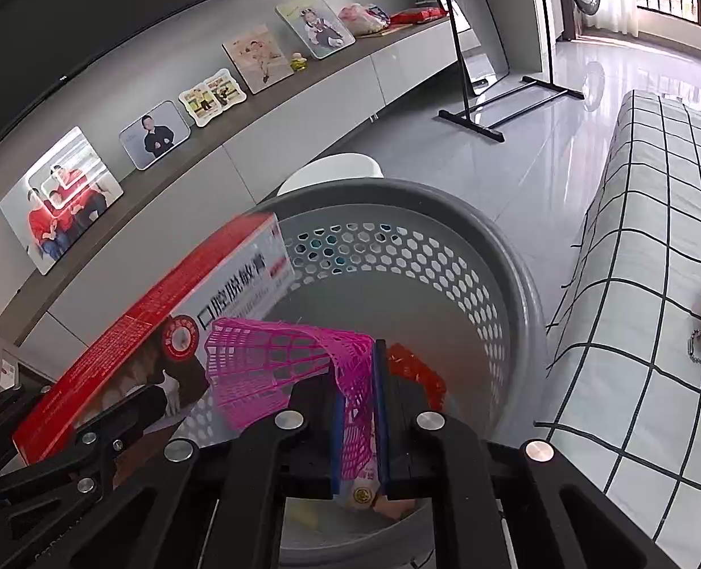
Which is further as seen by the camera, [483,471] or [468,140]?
[468,140]

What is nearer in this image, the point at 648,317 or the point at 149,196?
the point at 648,317

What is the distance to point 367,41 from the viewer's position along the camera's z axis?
37.97 inches

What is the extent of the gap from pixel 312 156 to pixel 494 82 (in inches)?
44.92

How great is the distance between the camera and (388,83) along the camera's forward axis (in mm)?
967

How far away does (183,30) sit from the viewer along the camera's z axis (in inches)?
28.14

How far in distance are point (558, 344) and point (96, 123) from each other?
104.3 centimetres

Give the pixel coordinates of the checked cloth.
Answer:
(668,237)

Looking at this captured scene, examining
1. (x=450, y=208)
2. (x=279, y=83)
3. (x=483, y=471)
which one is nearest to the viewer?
(x=483, y=471)

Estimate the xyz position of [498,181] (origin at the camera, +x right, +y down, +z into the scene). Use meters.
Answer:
(0.429, -0.296, 0.919)

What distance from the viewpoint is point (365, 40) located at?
0.975m

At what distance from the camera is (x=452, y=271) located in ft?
0.798

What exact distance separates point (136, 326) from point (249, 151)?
27.51 inches

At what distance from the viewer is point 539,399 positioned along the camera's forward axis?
0.126m

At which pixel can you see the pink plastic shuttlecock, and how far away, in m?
[287, 368], 0.124 m

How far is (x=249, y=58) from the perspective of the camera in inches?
31.87

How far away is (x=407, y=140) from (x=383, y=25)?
17.85 inches

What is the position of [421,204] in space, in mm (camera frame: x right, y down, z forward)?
(48, -54, 230)

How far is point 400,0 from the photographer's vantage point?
3.772ft
